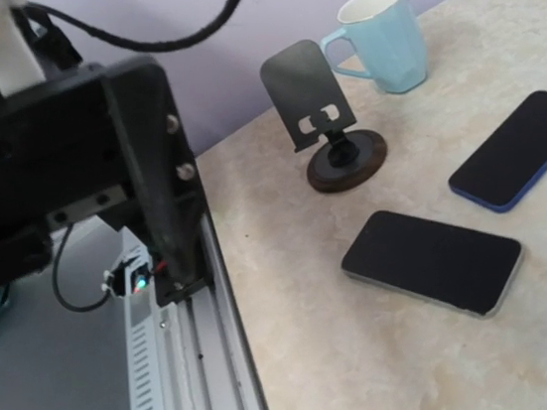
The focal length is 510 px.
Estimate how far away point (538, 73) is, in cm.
48.9
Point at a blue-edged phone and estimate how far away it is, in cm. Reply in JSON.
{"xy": [526, 144], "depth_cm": 42.3}
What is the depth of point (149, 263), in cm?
61.8
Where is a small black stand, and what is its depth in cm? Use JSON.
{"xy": [299, 79], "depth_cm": 49.2}
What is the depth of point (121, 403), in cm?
47.6
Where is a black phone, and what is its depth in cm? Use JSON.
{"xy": [458, 267], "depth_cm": 38.1}
